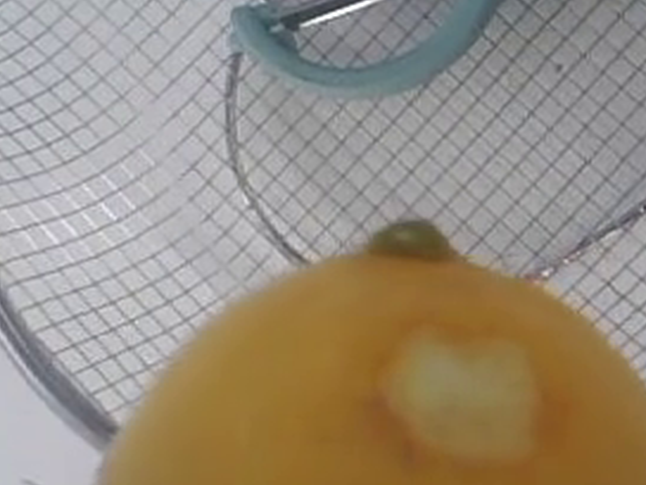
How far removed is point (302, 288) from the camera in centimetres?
9.7

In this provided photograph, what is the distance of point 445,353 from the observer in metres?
0.087

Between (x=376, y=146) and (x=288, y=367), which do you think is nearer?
(x=288, y=367)

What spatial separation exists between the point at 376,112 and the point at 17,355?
0.112m

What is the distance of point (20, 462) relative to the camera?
1.084 feet

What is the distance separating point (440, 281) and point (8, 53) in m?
0.262

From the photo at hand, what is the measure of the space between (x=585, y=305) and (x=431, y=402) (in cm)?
21.7

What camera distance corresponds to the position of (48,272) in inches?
13.14

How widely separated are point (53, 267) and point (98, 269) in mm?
14

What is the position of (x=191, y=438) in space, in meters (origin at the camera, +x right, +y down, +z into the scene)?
(-0.010, 0.015, 0.089)

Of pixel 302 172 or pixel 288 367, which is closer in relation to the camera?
pixel 288 367

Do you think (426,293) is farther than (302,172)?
No

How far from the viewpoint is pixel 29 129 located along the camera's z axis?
33.9 cm

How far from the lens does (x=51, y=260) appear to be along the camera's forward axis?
1.098 ft

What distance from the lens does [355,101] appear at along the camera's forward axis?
0.310m

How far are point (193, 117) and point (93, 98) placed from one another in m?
0.030

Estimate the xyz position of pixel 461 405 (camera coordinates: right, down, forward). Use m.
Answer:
(0.010, 0.012, 0.085)

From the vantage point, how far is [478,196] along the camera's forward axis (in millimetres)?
300

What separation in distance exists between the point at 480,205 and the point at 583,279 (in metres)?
0.032

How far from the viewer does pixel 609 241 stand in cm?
29.0

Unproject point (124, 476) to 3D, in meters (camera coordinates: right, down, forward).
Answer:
(-0.016, 0.018, 0.093)
